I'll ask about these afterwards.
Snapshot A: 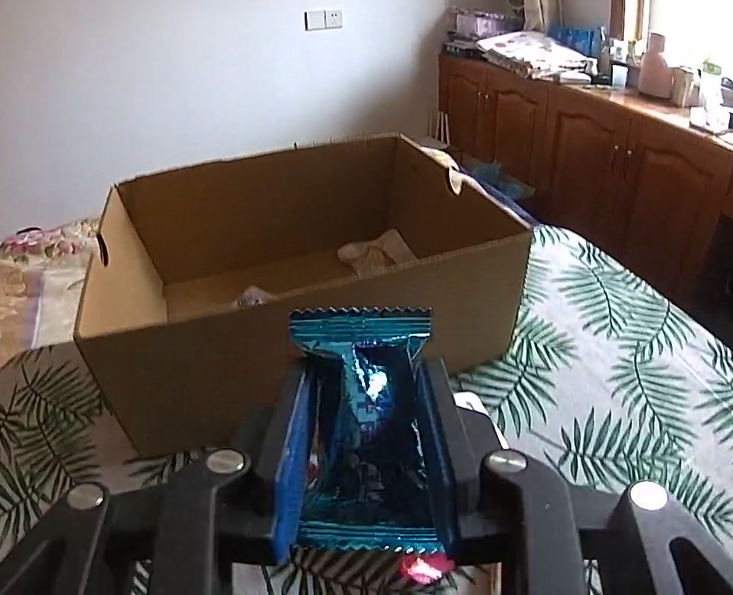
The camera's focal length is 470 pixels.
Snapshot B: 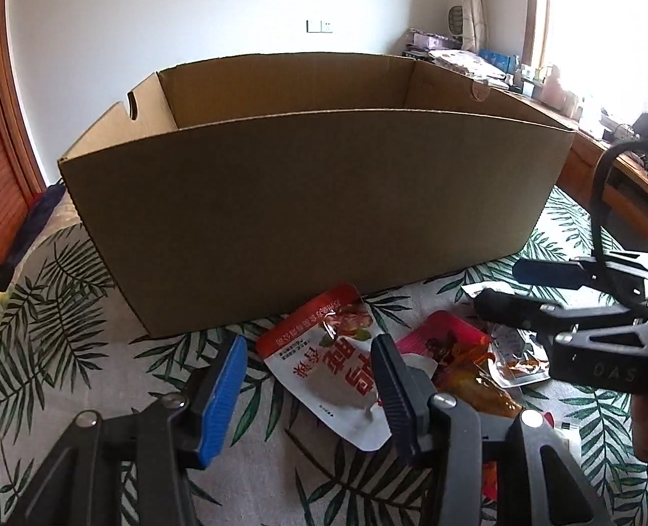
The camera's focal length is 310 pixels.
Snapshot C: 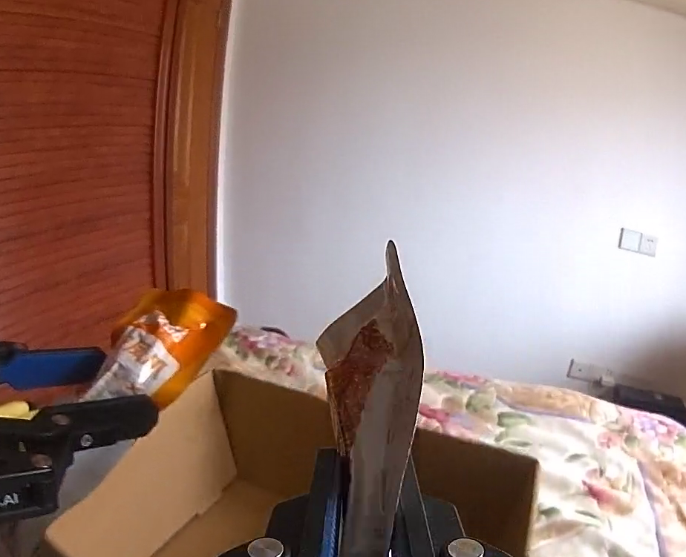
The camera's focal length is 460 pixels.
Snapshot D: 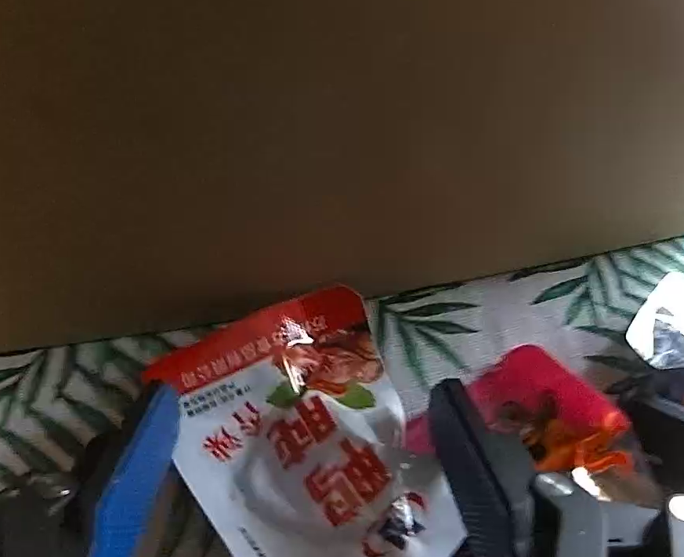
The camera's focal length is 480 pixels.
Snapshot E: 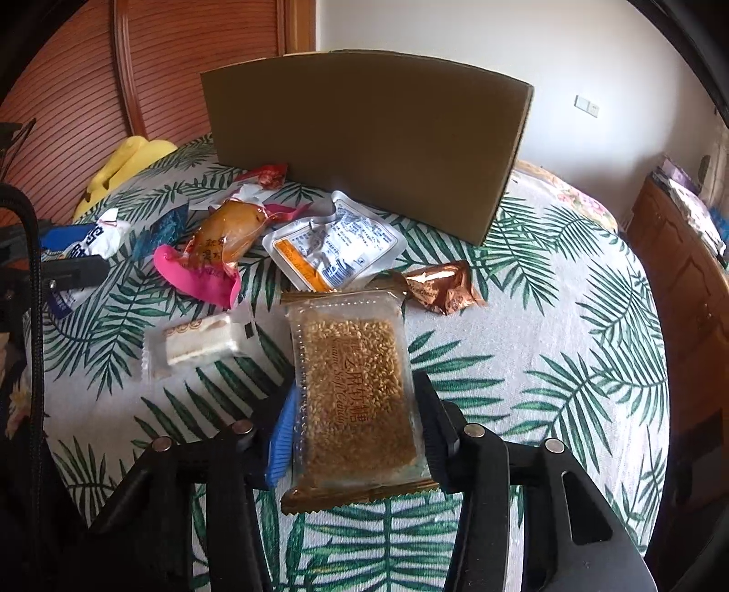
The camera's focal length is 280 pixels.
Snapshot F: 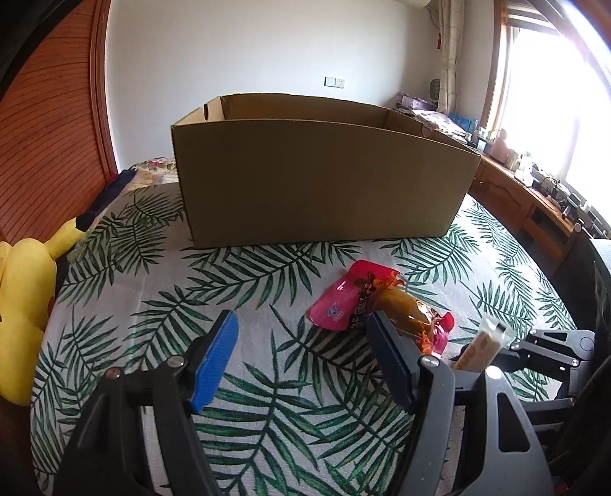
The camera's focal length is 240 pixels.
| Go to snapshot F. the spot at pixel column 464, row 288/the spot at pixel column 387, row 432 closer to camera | The spot at pixel column 387, row 432. |
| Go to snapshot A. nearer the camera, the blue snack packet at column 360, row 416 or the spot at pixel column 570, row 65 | The blue snack packet at column 360, row 416. |
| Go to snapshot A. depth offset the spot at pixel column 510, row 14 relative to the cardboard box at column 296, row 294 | 1.72 m. |
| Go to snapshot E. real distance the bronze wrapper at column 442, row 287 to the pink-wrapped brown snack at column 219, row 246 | 0.13 m. |
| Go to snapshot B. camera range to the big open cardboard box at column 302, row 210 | 0.13 m. |
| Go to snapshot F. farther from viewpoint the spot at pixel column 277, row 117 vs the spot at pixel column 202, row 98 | The spot at pixel column 202, row 98. |
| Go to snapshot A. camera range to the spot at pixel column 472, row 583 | 0.23 m. |
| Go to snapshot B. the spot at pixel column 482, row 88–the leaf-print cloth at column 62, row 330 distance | 0.41 m. |
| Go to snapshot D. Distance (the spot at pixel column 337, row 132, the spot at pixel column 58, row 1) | 0.06 m. |
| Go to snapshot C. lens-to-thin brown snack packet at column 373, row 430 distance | 0.10 m. |
